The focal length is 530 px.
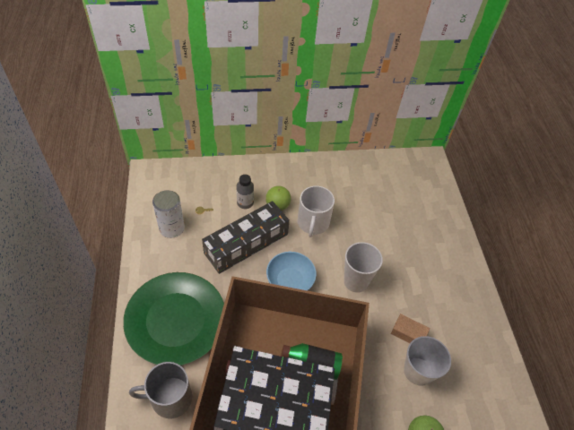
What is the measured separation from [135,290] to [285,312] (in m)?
0.361

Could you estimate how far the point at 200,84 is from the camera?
4.277ft

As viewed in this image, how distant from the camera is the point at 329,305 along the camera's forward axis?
116.8cm

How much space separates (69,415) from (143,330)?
0.630 m

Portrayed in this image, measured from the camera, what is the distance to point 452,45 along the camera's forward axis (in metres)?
1.294

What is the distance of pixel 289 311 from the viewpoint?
122.5 centimetres

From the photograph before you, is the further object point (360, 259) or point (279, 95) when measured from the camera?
point (279, 95)

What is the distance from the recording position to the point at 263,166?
4.937 feet

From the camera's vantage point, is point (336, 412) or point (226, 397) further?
point (336, 412)

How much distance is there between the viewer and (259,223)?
4.280 feet

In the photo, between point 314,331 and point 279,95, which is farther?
point 279,95

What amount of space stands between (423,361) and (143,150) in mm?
911

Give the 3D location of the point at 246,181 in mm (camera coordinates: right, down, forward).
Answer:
(-104, -85, 1340)

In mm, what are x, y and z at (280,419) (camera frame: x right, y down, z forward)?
(-12, 370, 958)

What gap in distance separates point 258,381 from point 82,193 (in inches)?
58.70

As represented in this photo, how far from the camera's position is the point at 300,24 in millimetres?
1199

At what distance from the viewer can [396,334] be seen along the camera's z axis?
47.80 inches
